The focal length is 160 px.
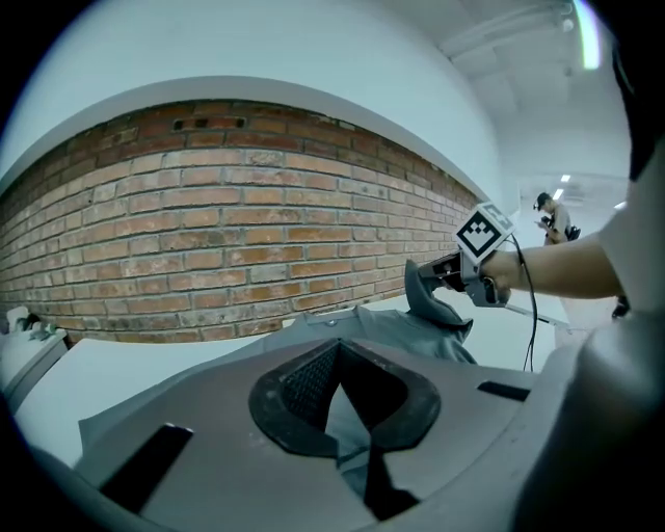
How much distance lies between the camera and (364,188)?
1.844 ft

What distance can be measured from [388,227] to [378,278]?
0.759 feet

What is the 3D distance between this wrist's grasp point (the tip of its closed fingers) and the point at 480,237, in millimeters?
238

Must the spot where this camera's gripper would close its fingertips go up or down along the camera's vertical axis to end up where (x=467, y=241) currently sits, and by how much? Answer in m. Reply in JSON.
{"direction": "up", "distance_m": 0.088}

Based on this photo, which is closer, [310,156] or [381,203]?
[310,156]

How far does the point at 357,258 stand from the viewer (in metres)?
0.60

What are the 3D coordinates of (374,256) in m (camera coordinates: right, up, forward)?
(0.160, 0.034, 0.641)

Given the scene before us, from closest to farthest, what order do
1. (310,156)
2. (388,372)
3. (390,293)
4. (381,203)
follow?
(388,372) < (310,156) < (381,203) < (390,293)

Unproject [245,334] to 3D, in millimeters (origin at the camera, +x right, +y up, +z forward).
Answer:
(-298, -231, 450)

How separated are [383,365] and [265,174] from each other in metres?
0.51

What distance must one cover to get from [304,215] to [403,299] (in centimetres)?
51.0

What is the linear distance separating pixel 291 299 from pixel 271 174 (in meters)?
0.40

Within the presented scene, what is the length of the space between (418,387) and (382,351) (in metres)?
0.04

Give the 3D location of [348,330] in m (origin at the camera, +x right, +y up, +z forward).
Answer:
(0.035, -0.189, 0.421)

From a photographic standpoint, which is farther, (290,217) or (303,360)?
(290,217)

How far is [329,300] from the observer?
57.8cm

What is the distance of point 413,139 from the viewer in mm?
500

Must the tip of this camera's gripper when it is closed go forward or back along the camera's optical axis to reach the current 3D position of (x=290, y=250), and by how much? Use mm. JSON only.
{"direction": "forward", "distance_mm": 369}

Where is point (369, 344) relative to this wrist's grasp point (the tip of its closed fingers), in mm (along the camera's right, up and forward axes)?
(15, -1, -12)

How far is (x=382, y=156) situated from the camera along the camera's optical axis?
0.58 meters

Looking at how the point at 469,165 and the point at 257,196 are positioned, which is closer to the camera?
the point at 257,196

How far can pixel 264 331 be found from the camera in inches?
18.89

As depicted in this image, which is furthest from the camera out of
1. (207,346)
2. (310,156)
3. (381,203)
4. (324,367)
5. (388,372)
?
(381,203)

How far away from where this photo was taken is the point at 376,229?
0.62 meters

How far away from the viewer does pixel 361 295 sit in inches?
25.43

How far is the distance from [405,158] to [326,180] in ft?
1.50

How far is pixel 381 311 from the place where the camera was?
0.51m
